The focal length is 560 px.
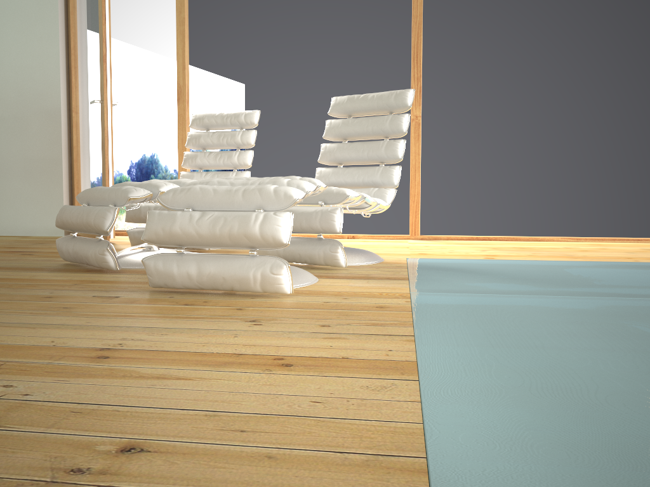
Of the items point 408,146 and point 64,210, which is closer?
point 64,210

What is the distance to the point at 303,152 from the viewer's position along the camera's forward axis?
4.48m

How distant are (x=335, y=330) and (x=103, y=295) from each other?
37.8 inches

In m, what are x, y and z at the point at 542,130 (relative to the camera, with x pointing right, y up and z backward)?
(1.64, 0.72, -4.24)

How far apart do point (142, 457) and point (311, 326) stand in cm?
80

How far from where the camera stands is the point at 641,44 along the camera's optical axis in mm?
4108

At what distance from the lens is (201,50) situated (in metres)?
4.54

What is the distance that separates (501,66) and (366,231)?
1.61 meters

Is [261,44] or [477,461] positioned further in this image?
[261,44]

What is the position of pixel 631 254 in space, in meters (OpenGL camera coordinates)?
(1.84, -0.17, -3.38)

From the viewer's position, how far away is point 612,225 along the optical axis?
4210 mm

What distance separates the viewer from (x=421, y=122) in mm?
4330

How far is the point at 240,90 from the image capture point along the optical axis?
4519 mm

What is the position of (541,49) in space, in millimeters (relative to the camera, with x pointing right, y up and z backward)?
(1613, 1326, -4200)

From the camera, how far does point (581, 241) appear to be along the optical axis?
4225mm

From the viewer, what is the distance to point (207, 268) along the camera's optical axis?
6.49ft

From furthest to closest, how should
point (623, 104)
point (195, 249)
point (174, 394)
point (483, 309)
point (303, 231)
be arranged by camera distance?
point (623, 104) → point (195, 249) → point (303, 231) → point (483, 309) → point (174, 394)

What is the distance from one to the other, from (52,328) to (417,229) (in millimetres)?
3221

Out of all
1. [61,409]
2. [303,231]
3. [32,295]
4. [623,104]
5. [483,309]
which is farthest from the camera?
[623,104]

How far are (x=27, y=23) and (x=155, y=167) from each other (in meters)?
20.8

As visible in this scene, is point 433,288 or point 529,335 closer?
point 529,335

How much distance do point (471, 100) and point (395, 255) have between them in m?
1.67

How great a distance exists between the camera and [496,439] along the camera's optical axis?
0.84 metres
